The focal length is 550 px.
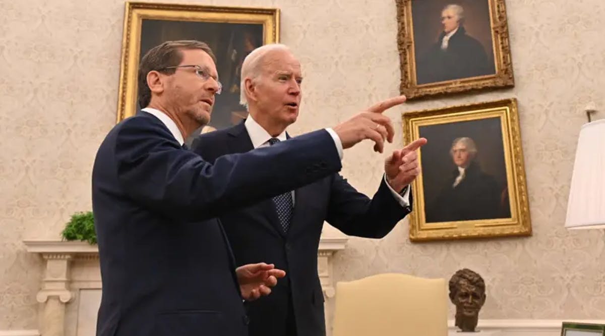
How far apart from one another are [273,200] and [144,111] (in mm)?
515

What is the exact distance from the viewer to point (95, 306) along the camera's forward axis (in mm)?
4453

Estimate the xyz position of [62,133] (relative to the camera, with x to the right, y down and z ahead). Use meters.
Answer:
(-2.16, -0.31, 4.90)

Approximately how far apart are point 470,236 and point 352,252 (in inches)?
38.1

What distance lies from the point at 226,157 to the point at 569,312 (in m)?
3.71

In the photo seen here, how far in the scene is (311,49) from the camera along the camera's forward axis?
516cm

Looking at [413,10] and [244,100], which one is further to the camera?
[413,10]

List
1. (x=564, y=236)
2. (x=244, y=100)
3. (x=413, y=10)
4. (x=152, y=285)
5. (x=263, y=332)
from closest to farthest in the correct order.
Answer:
(x=152, y=285) → (x=263, y=332) → (x=244, y=100) → (x=564, y=236) → (x=413, y=10)

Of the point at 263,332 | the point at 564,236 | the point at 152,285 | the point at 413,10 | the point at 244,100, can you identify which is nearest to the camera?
the point at 152,285

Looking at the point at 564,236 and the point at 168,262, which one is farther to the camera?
the point at 564,236

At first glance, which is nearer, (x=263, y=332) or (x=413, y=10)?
(x=263, y=332)

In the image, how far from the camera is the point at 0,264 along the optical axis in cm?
456

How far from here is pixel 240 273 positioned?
1478 mm

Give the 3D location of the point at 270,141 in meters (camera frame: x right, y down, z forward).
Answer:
(-0.11, -0.09, 1.85)

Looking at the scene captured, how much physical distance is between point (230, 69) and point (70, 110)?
150 centimetres

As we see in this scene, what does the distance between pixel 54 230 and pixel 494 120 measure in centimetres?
382

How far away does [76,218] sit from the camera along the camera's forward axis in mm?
4453

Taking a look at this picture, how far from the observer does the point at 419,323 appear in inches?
124

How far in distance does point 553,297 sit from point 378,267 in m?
1.34

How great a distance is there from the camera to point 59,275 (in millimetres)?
4406

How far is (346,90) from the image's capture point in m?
5.01

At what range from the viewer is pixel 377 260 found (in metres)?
4.57

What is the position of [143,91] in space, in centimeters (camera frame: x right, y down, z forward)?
(-44, -21, 151)
